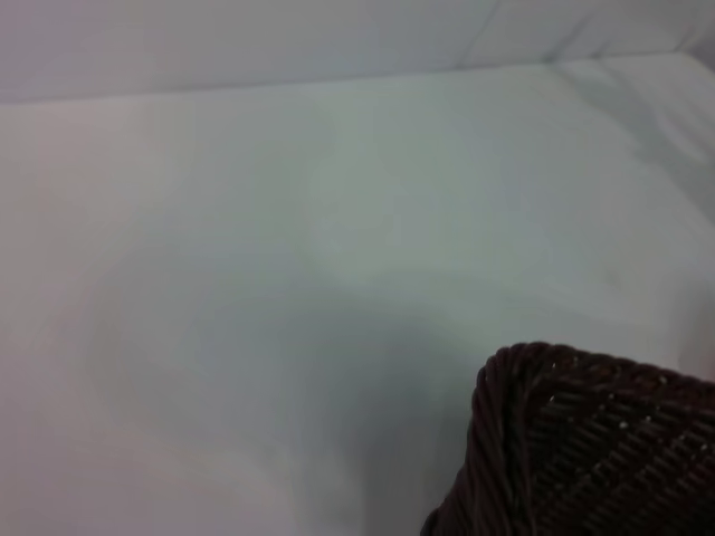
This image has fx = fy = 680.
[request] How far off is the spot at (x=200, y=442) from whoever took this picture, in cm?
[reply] 27.3 cm
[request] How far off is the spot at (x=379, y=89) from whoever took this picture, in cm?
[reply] 47.3 cm
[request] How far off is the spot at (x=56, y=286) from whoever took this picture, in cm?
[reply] 29.3 cm
